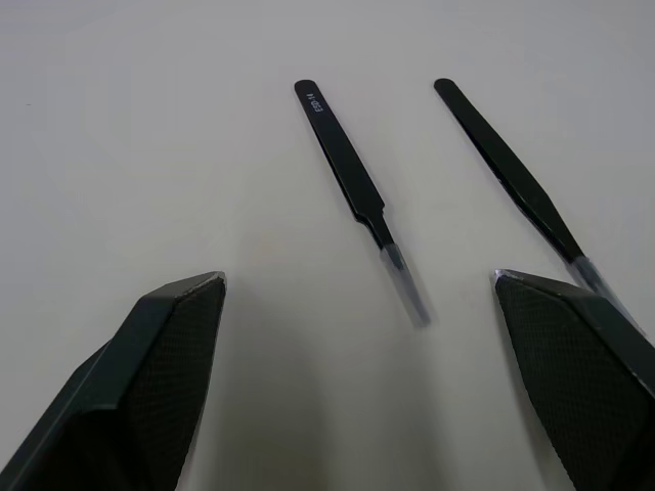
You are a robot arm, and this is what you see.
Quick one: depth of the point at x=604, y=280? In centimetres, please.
10.3

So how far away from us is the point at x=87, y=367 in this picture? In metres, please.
0.063

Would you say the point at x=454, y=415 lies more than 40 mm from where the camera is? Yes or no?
yes

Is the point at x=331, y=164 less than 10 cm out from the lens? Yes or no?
no

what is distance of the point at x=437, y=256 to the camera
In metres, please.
0.110

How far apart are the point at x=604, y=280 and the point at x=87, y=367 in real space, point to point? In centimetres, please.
11.8

